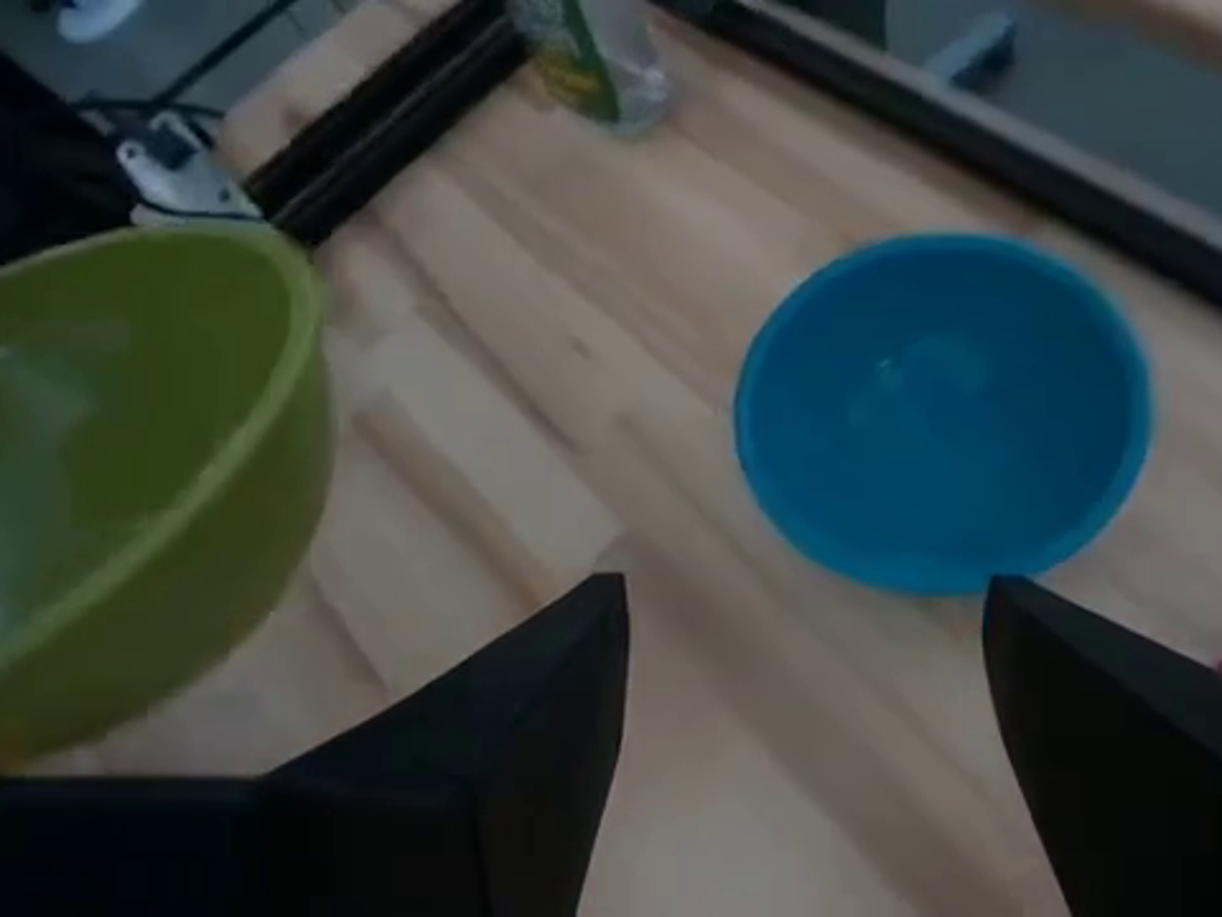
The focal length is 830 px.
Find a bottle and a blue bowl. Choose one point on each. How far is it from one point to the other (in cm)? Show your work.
Bottle: at (596, 54), depth ≈ 44.4 cm
Blue bowl: at (940, 398), depth ≈ 36.4 cm
Offset across the image ≈ 25.3 cm
Depth offset = 44.4 − 36.4 = 8.0 cm
Distance = √(offset across the image² + depth offset²) = √(25.3² + 8.0²) = 26.5 cm
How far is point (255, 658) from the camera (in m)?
0.419
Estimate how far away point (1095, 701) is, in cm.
7.7
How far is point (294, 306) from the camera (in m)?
0.208
